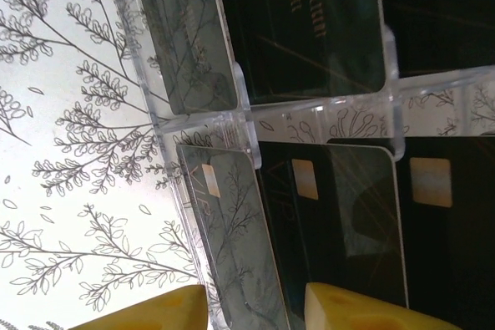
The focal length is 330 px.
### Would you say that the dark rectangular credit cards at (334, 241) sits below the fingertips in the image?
Nope

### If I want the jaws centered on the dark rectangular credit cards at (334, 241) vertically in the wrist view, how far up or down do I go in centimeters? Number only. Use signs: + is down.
-1.8

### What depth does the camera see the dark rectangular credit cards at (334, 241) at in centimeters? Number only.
8.8

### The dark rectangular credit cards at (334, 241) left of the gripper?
Nope

